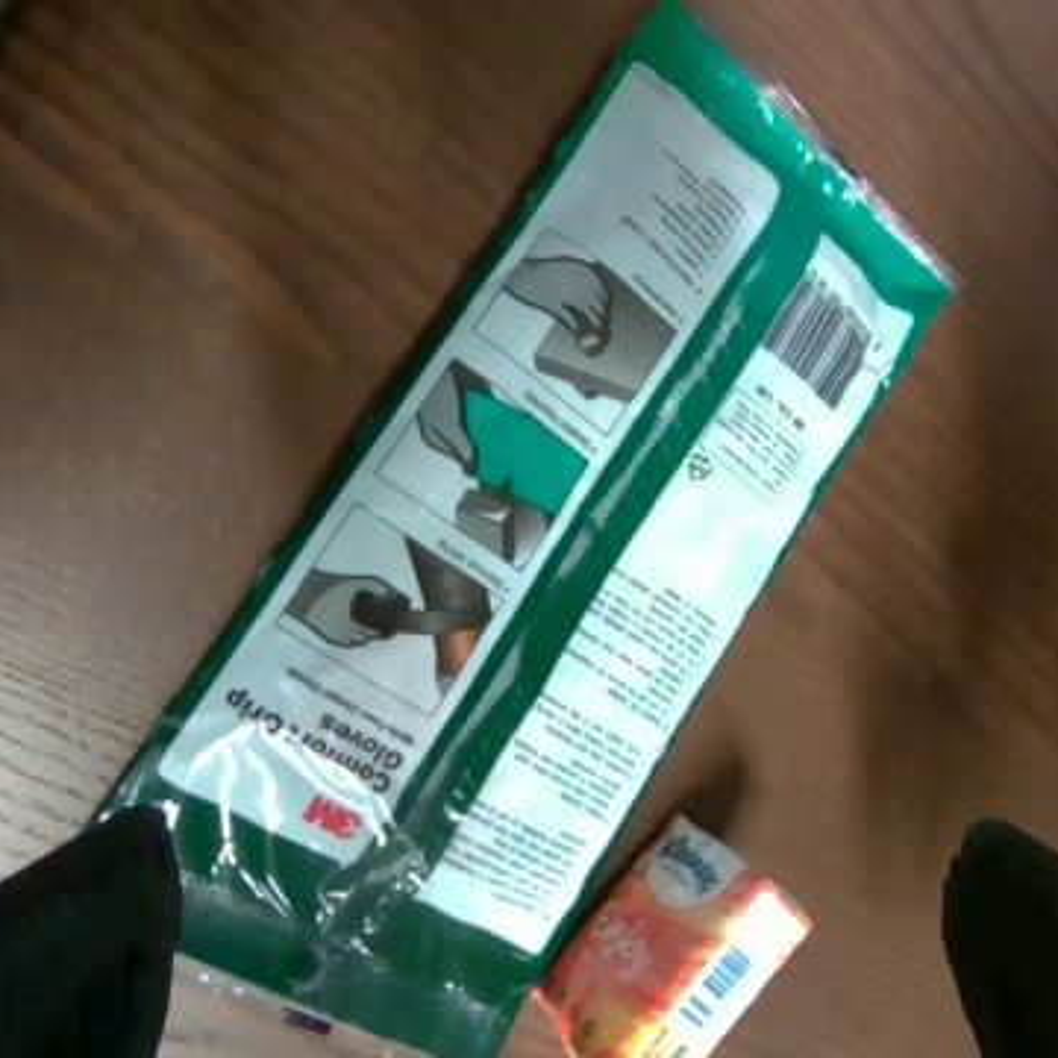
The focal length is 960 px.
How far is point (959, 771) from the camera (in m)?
0.362
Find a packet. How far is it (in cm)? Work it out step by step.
Position in the image: (421, 721)
Opposite edges: (261, 989), (809, 136)
Span in pixels = √((809 - 261)² + (989 - 136)²) = 1014 px
Real span ≈ 30.2 cm
Depth = focal length · real span / span in pixels = 960 · 30.2 / 1014 = 28.6 cm
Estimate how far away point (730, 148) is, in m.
0.290
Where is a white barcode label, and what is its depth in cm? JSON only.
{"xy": [818, 339], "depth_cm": 30.7}
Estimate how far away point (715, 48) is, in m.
0.289
